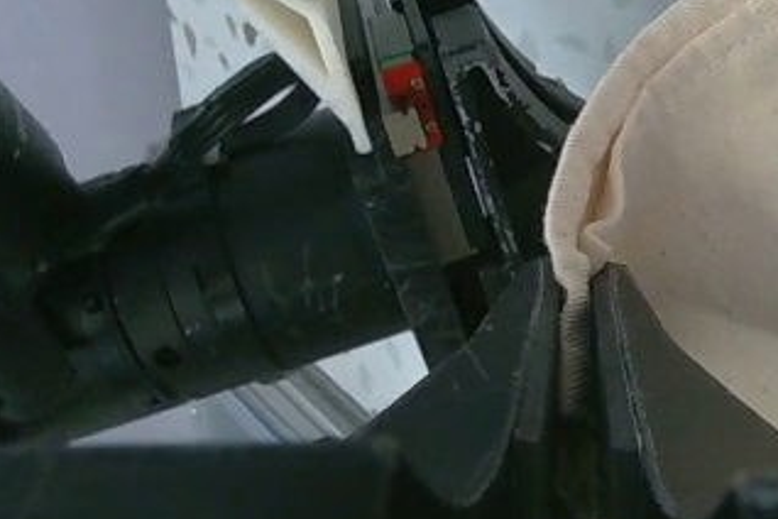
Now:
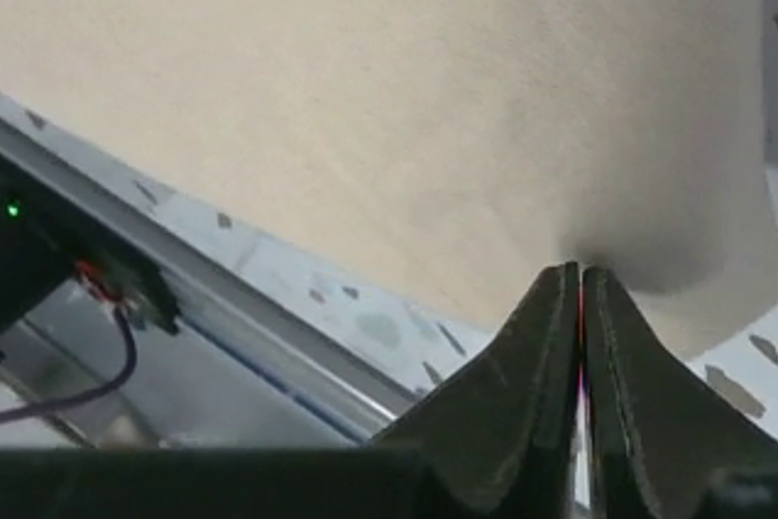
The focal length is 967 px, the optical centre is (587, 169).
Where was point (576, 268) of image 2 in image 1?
moved
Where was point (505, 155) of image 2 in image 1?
out of view
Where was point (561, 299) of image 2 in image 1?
on the gripper
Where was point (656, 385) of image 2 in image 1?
on the gripper
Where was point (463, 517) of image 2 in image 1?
on the gripper
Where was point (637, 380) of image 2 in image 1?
on the gripper
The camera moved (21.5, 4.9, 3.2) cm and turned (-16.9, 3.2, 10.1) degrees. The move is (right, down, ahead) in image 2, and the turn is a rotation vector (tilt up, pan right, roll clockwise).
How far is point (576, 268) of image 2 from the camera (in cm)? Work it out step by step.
Same point in image 1: it moved, so can't triangulate
Depth ≈ 14.5 cm
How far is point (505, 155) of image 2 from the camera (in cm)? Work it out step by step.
Same point in image 1: out of view, so can't triangulate
Depth ≈ 14.2 cm
